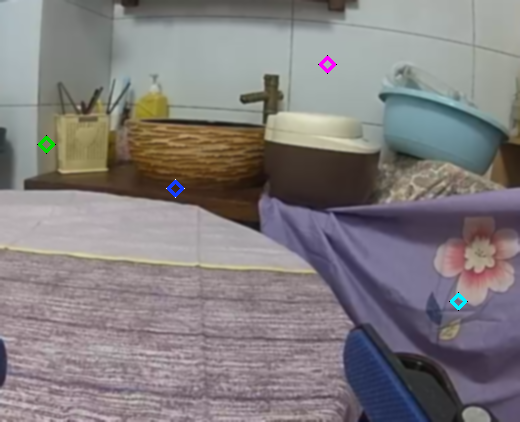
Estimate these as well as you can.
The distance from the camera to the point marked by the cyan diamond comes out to 68.0 cm.
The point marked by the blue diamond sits 91.8 cm from the camera.
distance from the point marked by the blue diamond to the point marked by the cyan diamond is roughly 63.1 cm
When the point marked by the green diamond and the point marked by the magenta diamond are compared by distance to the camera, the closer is the point marked by the green diamond.
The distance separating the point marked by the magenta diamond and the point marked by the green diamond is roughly 83.9 cm.
